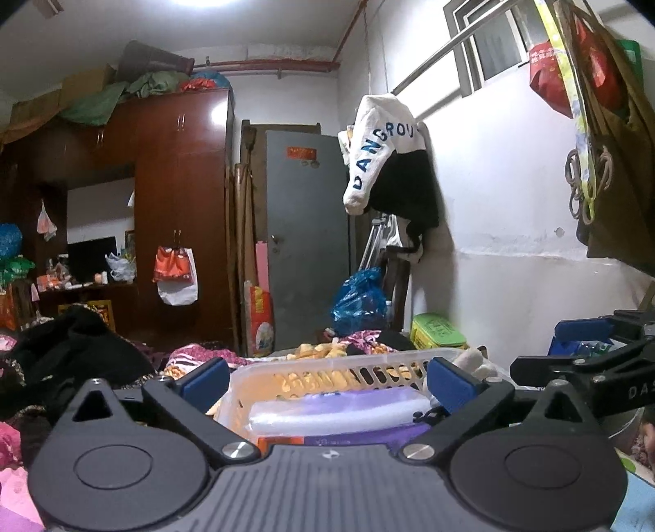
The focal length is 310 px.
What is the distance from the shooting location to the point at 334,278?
2.869m

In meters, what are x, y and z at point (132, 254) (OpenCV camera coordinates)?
(-1.756, -0.326, 2.323)

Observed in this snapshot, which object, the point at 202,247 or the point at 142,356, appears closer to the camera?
the point at 142,356

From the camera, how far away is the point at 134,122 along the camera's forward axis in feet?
6.247

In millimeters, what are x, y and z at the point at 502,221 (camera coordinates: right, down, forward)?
(644, -257, 971)

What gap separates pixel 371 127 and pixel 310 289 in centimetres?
180.1

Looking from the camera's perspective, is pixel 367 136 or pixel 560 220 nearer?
pixel 560 220

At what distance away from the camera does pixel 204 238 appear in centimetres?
223.4

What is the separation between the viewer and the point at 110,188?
7.731 ft

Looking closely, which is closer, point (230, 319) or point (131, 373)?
point (131, 373)

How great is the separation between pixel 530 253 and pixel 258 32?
3.134m

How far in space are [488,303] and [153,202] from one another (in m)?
2.393

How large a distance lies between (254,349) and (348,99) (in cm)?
246.8

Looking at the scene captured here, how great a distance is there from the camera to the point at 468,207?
3.796 ft

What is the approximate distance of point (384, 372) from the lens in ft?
1.156

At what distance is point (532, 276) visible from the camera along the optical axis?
2.791ft

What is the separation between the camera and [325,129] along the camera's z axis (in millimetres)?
2824

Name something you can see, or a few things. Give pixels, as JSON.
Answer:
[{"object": "clear plastic basket", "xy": [369, 362]}]
